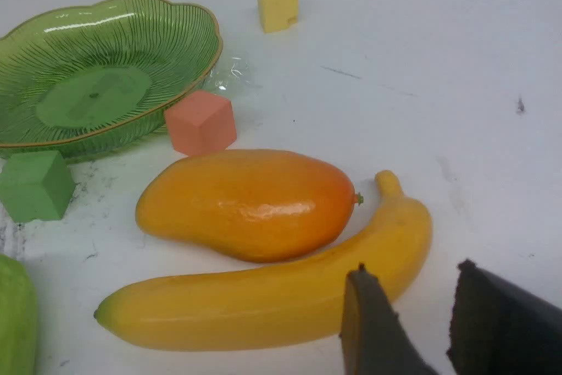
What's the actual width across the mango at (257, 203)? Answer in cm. 7 centimetres
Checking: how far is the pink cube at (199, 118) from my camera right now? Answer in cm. 35 centimetres
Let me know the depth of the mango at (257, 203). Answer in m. 0.26 metres
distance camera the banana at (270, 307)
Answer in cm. 23 centimetres
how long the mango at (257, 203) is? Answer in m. 0.11 metres
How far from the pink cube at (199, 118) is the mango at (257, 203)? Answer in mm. 113 millimetres
